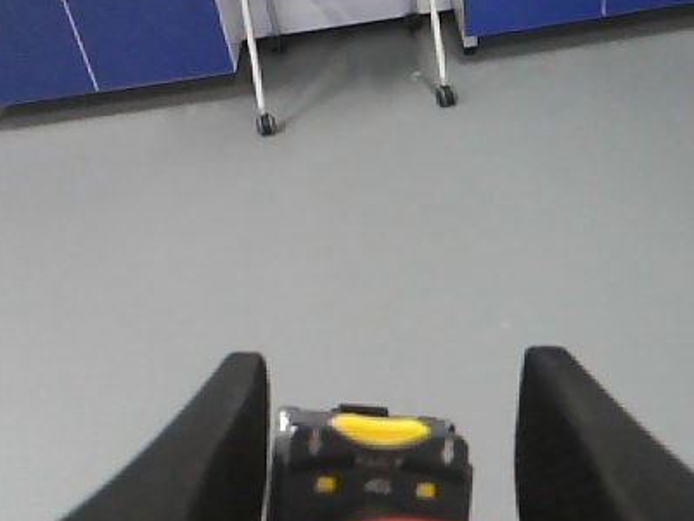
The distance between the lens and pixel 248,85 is 2.52 meters.
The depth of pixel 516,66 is 2.32 meters.
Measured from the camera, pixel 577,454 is 0.10 meters away.
